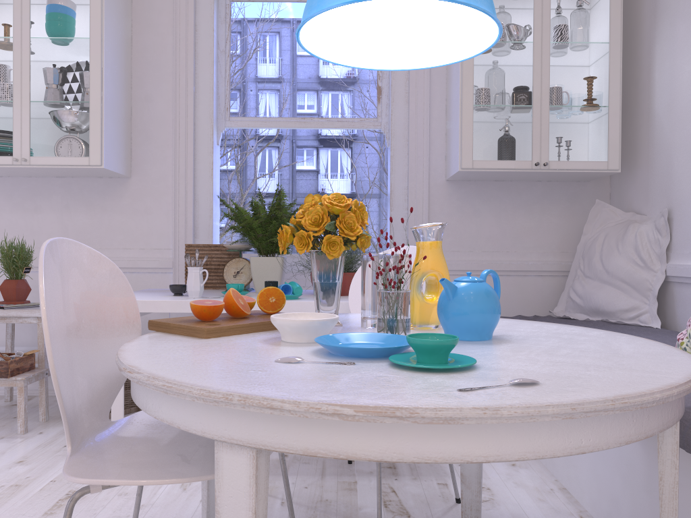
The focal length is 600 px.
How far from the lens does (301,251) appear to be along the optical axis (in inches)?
57.3

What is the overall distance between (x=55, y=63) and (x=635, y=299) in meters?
3.08

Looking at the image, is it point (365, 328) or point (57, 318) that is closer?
point (57, 318)

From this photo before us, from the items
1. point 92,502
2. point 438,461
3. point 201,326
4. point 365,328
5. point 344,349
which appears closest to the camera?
point 438,461

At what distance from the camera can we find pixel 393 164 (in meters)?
3.45

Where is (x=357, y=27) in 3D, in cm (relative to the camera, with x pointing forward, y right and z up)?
(188, 4, 73)

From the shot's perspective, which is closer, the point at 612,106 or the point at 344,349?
the point at 344,349

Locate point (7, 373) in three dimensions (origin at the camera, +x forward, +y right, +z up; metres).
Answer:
(2.62, -1.48, -0.50)

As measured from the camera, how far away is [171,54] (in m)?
3.41

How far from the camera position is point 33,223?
3413 millimetres

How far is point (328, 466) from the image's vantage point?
228 cm

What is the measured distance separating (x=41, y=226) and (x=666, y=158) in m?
3.32

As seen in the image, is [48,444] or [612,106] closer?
[48,444]

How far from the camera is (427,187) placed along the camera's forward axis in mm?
3401

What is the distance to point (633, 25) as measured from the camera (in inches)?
125

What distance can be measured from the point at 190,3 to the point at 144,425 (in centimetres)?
280

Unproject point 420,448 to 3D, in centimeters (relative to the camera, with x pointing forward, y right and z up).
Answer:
(75, 9, -24)

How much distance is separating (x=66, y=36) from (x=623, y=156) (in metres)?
2.99

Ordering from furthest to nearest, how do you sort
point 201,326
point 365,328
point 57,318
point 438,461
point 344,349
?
point 365,328
point 201,326
point 57,318
point 344,349
point 438,461

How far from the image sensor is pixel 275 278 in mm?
2840

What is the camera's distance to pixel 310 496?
200cm

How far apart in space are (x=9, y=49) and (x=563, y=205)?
3.06m

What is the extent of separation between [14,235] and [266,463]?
3.16 meters
